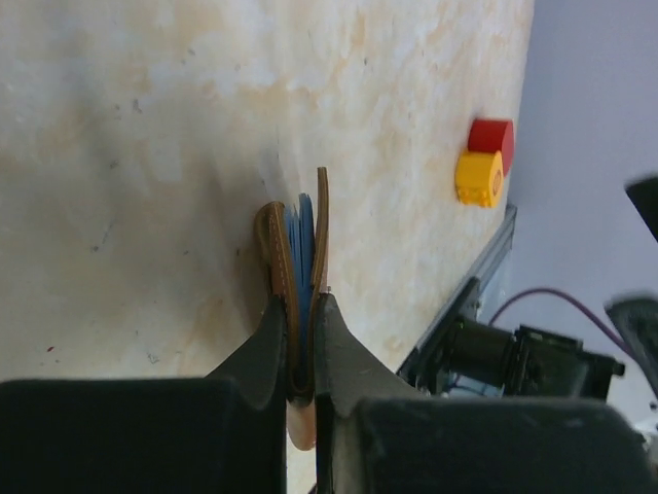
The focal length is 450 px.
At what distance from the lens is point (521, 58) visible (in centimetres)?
54.5

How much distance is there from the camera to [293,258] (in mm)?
153

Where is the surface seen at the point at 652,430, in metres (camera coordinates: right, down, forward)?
(0.275, 0.157, 0.390)

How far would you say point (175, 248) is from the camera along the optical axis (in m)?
0.16

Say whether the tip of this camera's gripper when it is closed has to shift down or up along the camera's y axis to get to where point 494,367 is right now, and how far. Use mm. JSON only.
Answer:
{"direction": "down", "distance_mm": 103}

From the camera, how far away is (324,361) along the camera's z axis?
90mm

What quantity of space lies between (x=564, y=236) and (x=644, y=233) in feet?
0.32

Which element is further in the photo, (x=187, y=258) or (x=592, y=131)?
(x=592, y=131)

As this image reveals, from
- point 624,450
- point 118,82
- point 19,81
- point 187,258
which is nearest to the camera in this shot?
point 624,450

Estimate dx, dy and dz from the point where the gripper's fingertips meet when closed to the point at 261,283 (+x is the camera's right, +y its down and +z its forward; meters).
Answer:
(-0.023, -0.002, 0.056)

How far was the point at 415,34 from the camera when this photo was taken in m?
0.29

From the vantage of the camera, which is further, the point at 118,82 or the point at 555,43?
the point at 555,43

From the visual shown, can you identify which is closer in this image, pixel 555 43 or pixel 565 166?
pixel 555 43

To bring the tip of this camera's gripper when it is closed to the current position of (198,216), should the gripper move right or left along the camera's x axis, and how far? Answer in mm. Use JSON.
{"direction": "left", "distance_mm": 41}

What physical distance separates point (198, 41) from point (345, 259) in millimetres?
157

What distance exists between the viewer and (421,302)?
41.8 cm

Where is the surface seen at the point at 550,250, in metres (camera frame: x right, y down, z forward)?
(0.349, 0.006, 0.718)

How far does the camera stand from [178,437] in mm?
31

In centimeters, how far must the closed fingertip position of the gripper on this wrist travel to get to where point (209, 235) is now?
5.0

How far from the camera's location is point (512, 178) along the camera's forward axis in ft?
2.29

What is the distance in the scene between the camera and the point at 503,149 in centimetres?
42.4

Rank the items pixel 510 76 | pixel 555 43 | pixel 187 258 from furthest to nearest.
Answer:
pixel 555 43, pixel 510 76, pixel 187 258

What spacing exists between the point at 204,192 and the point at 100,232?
42 millimetres

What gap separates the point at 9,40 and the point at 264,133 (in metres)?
0.10

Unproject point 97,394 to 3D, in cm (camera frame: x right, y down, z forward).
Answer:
(-1.8, 1.1, 3.3)

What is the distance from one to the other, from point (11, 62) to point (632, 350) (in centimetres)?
19.5

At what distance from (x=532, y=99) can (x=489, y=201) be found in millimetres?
295
